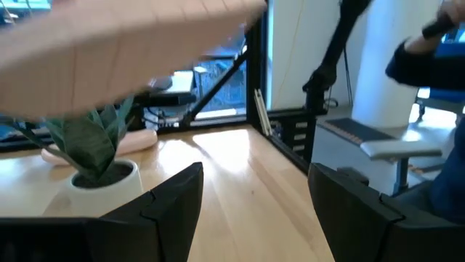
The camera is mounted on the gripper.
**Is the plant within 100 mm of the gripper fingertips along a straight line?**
no

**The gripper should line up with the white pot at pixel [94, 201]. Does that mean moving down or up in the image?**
down

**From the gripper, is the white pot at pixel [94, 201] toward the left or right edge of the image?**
left

